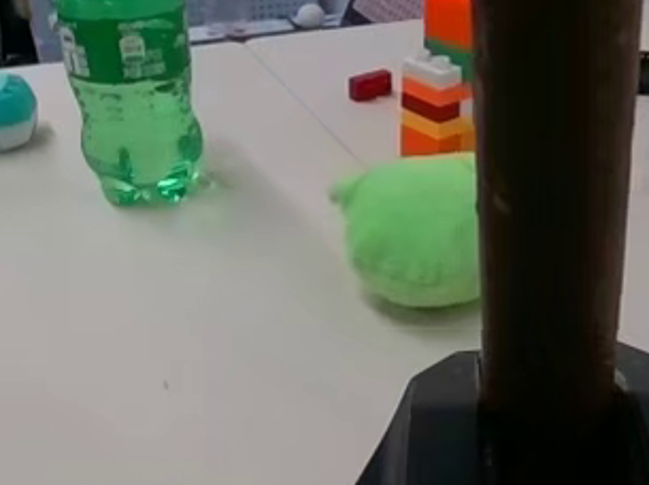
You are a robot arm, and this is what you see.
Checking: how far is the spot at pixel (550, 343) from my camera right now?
69 mm.
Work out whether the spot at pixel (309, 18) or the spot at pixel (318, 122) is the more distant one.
The spot at pixel (309, 18).
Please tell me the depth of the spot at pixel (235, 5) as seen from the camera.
1261 mm.
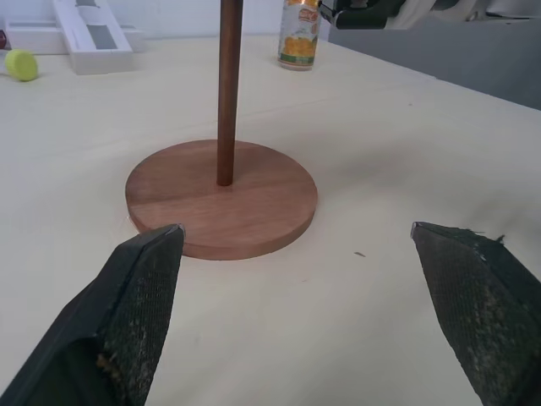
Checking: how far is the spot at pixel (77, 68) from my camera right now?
431 mm.
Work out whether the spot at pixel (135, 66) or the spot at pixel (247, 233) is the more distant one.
The spot at pixel (135, 66).
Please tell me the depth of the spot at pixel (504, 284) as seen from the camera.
63 mm.
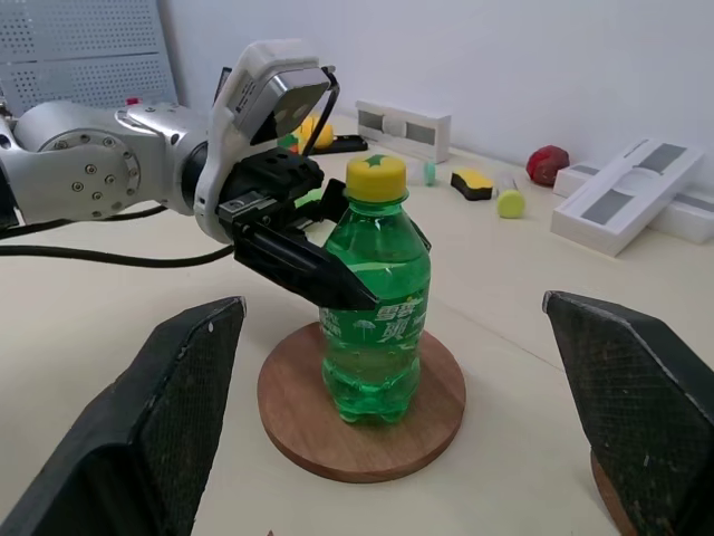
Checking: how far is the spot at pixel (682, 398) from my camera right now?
61 mm.
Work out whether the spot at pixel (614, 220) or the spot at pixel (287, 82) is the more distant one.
The spot at pixel (614, 220).
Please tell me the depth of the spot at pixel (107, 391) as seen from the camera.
64 mm.
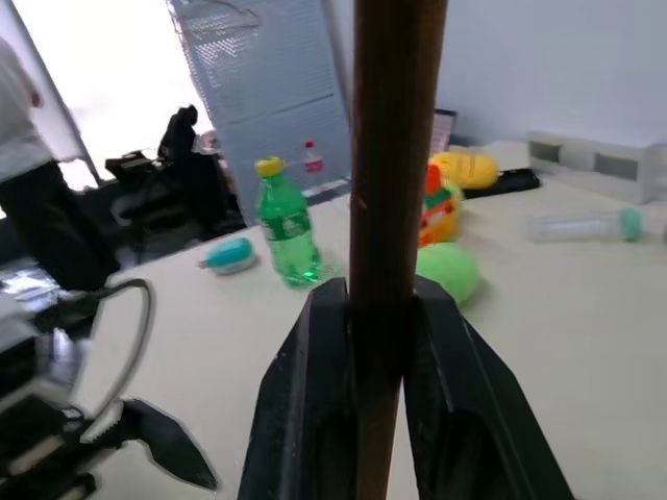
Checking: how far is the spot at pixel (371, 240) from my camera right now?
71 mm.
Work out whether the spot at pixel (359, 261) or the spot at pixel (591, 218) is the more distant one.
The spot at pixel (591, 218).
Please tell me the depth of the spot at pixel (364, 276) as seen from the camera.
74 mm.
